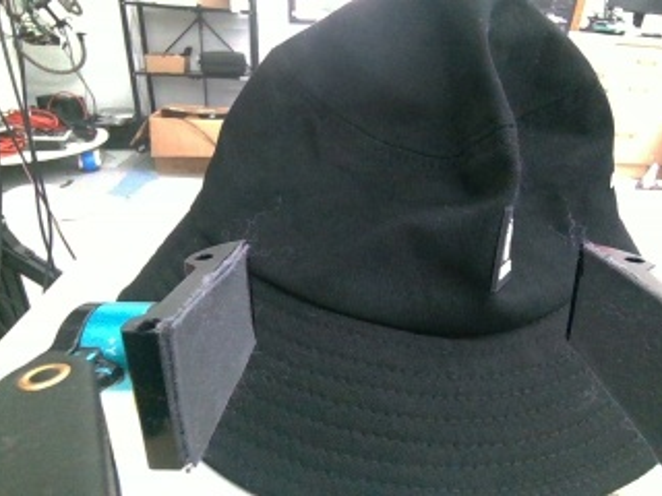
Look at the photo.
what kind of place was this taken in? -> A cluttered workshop or lab
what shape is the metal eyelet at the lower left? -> It's a round ring with a hole in the middle.
Would you say pixel (392, 269) or pixel (89, 222) is farther from the camera? -> pixel (89, 222)
How far off is the hat seen at (416, 207) from whoever took this picture in centimetres? Digits only. -> 17.9
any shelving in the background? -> Yes, a black rack
